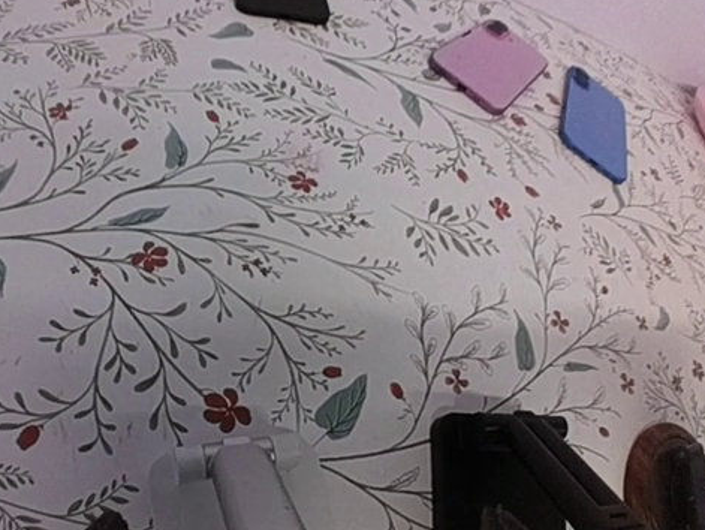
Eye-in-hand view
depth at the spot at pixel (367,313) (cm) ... 23.8
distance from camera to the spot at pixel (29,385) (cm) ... 16.7
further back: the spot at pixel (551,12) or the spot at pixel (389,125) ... spot at pixel (551,12)
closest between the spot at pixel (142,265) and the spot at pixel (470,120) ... spot at pixel (142,265)
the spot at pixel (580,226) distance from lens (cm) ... 33.5
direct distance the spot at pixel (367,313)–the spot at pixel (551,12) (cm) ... 49.1
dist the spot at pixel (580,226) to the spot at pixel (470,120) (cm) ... 10.7
